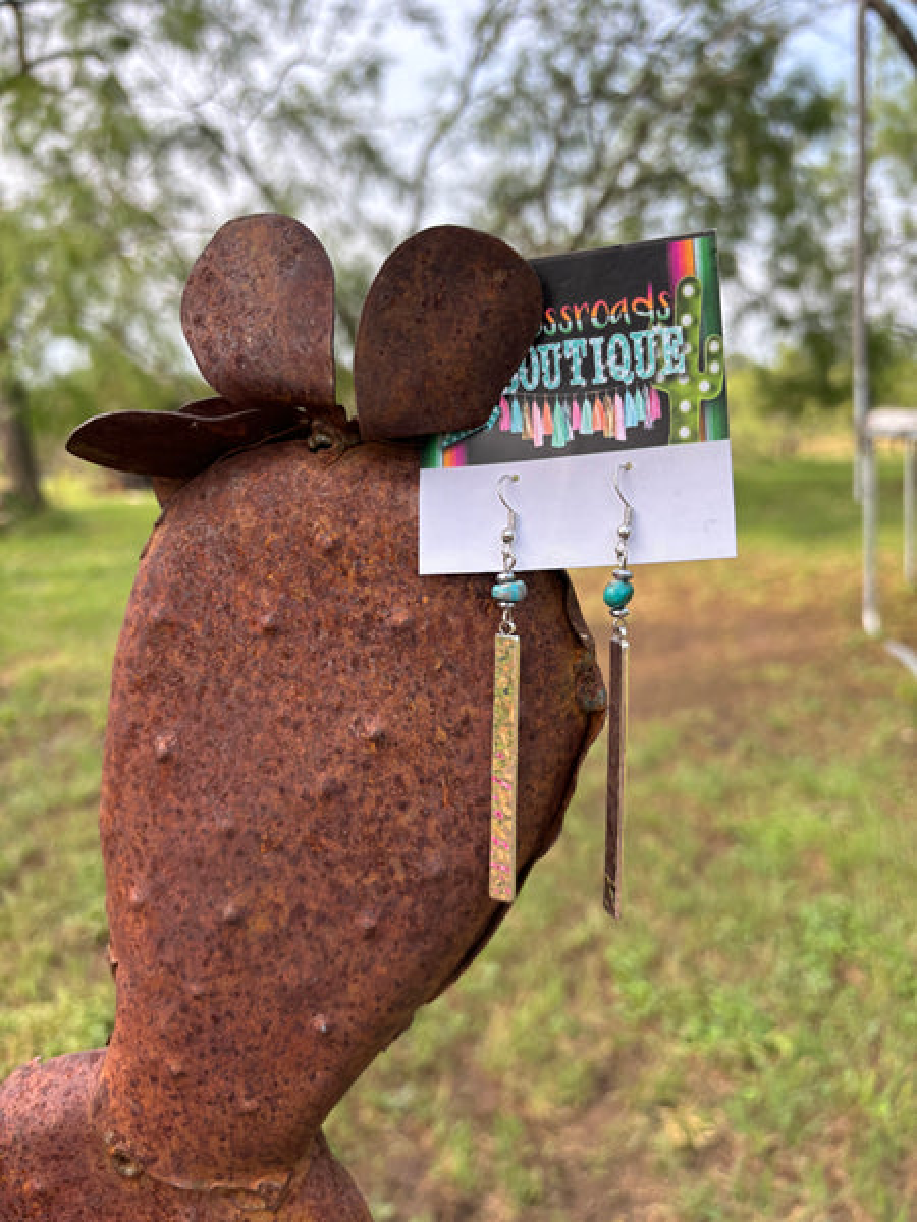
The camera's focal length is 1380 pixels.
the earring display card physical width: 3 in.
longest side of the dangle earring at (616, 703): 5 in.
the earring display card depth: 14 in.
